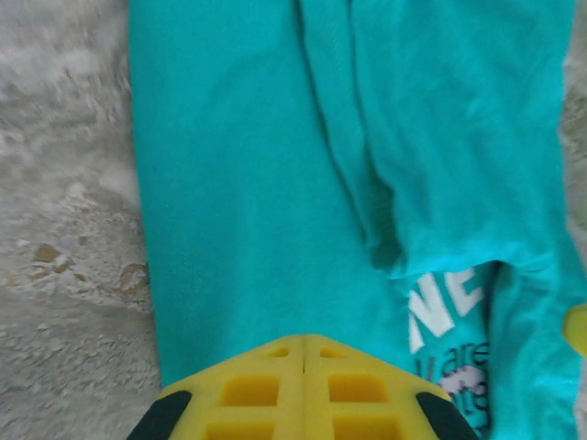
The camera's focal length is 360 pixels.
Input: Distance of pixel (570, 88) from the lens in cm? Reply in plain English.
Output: Its depth is about 23.4 cm.
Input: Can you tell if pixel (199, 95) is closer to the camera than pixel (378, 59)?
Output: Yes
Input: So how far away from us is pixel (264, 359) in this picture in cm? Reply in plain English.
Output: Estimated at 7.6 cm.
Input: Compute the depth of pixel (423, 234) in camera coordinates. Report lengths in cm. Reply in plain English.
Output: The camera is 12.4 cm from pixel (423, 234).
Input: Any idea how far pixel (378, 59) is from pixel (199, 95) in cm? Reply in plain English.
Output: About 7.3 cm.
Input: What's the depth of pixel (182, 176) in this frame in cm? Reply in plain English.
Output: Approximately 11.1 cm.
